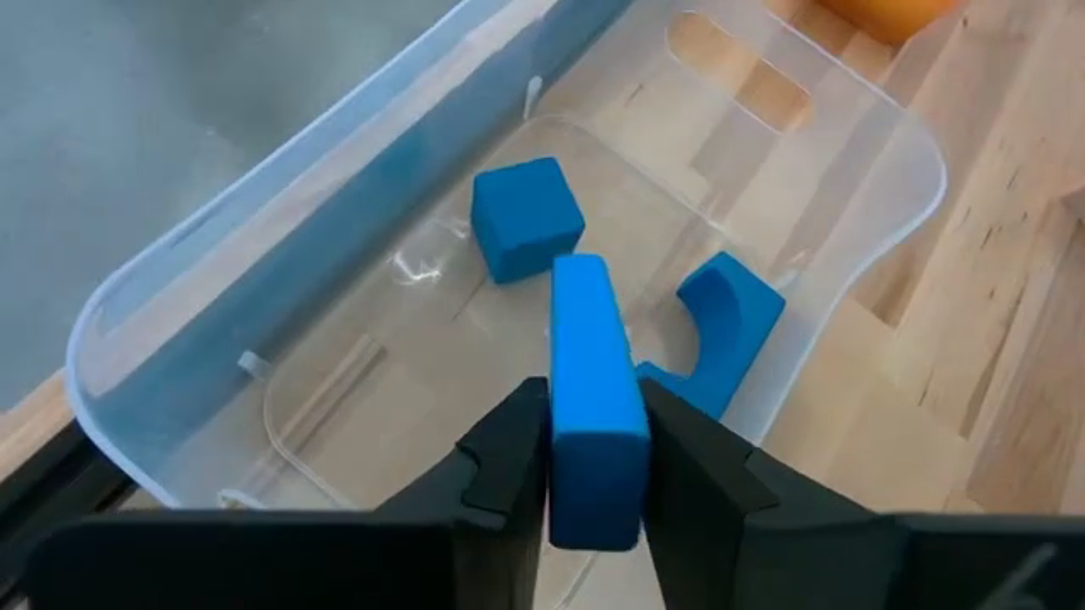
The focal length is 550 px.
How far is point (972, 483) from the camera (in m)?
0.216
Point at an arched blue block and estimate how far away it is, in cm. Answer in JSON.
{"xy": [721, 322], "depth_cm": 19.3}
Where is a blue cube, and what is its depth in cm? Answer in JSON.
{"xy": [528, 216], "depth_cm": 17.8}
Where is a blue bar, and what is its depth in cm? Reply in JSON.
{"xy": [592, 399], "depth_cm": 8.7}
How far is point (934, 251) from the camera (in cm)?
25.2
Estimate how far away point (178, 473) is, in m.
0.166
